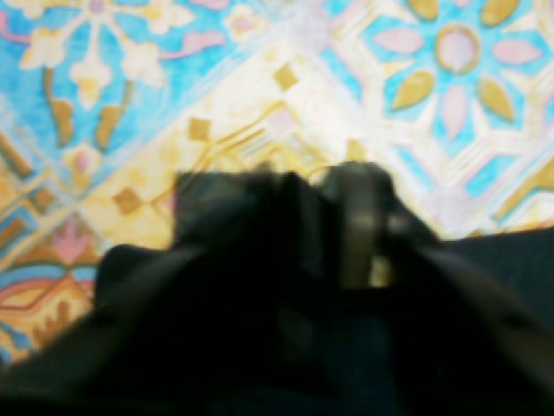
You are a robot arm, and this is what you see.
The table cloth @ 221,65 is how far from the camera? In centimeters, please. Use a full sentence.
The table cloth @ 221,65 appears at a camera distance of 11.2cm.
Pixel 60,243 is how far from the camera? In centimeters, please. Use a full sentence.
Pixel 60,243 appears at a camera distance of 11.4cm.
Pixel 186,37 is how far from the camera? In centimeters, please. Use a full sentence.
Pixel 186,37 appears at a camera distance of 11.2cm.
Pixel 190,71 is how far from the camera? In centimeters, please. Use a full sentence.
Pixel 190,71 appears at a camera distance of 11.2cm.
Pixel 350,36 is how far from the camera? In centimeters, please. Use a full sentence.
Pixel 350,36 appears at a camera distance of 10.9cm.
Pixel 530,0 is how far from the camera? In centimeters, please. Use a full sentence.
Pixel 530,0 appears at a camera distance of 10.5cm.
